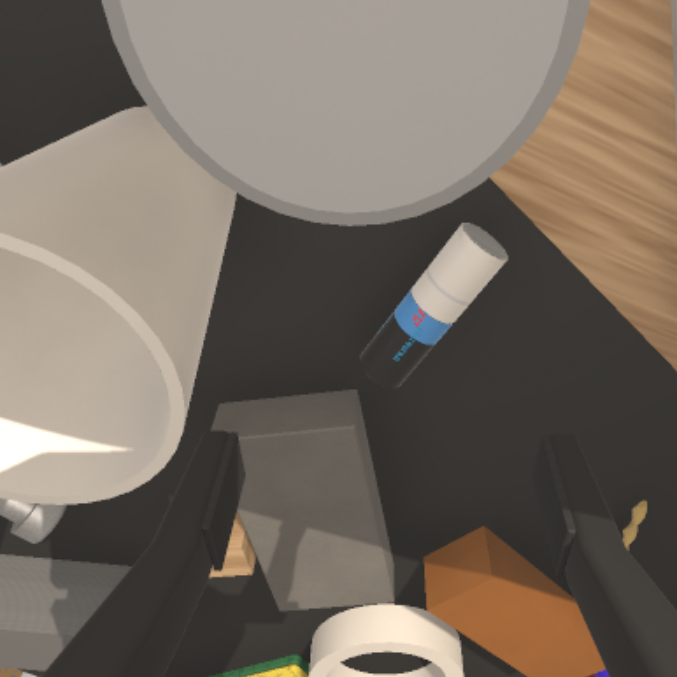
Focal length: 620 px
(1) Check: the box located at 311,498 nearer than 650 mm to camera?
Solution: Yep
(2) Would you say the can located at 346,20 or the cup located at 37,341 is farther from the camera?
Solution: cup
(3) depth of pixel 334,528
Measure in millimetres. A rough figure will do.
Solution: 294
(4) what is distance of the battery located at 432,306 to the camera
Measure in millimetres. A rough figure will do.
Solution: 226
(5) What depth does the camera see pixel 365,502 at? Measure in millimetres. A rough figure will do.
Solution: 282
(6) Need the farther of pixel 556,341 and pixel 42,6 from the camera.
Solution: pixel 556,341
